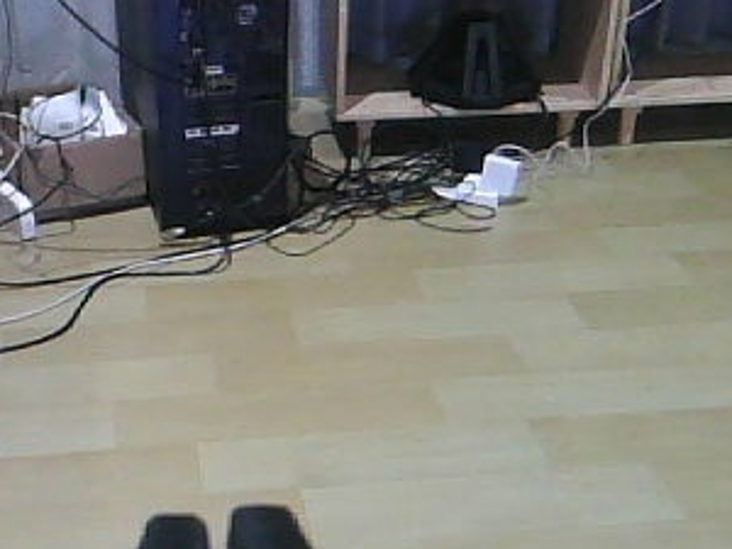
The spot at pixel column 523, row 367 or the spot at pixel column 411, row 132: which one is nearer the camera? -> The spot at pixel column 523, row 367 is nearer.
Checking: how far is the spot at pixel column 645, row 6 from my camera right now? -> Approximately 2.68m.
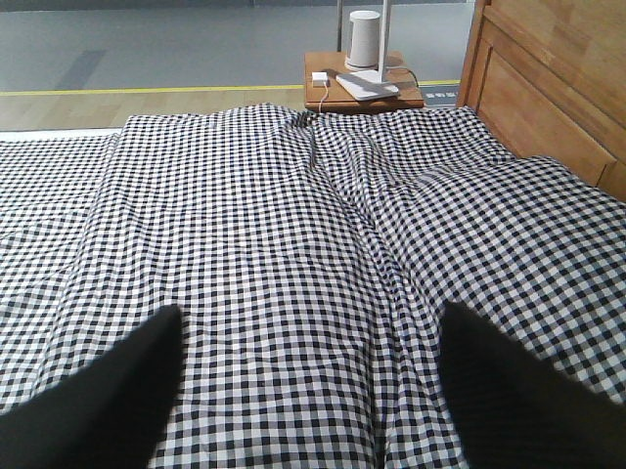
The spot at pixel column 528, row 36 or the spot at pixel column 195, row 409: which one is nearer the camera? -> The spot at pixel column 195, row 409 is nearer.
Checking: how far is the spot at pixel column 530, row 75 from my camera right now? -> Approximately 1.12m.
